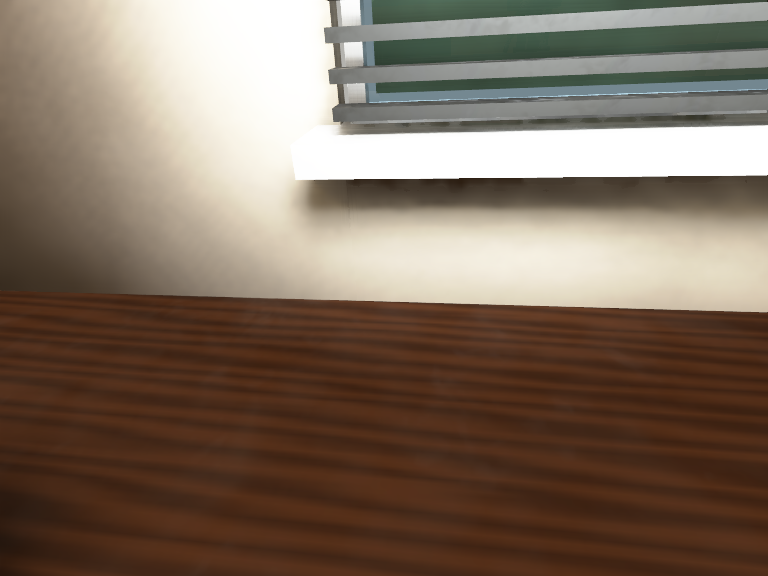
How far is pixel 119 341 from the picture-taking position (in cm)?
27.8

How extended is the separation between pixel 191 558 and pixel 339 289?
926 mm

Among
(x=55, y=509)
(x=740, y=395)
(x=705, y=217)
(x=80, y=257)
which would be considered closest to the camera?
(x=55, y=509)

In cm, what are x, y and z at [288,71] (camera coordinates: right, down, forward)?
(-18.8, -42.7, 82.5)

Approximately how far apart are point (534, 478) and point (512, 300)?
2.921 ft

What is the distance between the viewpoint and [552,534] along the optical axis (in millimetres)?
160

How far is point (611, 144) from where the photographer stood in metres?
0.657

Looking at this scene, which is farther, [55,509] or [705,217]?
[705,217]

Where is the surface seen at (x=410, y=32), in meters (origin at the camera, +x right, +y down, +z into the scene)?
(0.041, -0.395, 0.646)

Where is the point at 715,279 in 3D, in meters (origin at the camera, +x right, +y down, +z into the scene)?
(0.745, -0.019, 0.939)

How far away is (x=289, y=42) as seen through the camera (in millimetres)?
799

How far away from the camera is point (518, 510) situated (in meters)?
0.168

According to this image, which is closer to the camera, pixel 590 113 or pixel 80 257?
pixel 590 113

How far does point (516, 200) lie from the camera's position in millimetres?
902

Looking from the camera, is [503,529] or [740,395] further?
[740,395]

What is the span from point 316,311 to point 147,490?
14.6 centimetres

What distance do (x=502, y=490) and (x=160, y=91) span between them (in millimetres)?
1002

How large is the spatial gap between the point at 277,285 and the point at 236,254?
0.128 m

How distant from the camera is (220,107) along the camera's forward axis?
34.54 inches

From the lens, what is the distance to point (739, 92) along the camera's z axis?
660mm

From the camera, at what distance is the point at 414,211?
3.096 ft

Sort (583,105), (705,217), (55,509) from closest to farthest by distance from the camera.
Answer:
1. (55,509)
2. (583,105)
3. (705,217)

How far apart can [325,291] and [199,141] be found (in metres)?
0.450
